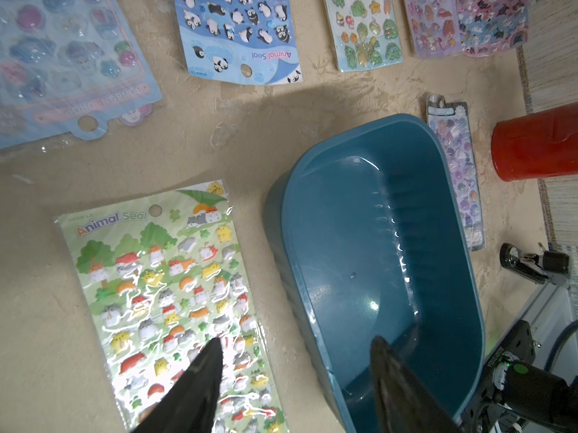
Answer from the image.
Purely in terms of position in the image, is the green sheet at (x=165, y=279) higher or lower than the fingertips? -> higher
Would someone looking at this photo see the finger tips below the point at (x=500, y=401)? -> no
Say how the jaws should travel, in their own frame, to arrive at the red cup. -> right by 32.5 centimetres; up by 2.0 centimetres; forward by 25.4 centimetres
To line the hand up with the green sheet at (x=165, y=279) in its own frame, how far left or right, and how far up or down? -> left by 9.3 centimetres; down by 3.0 centimetres
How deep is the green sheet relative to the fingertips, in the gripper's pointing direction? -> 6.9 centimetres
